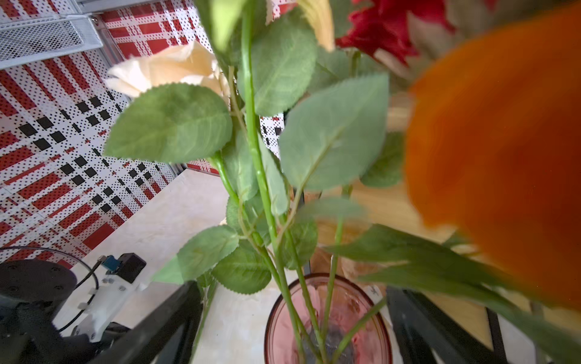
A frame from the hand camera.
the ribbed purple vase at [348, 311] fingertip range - 125 millimetres
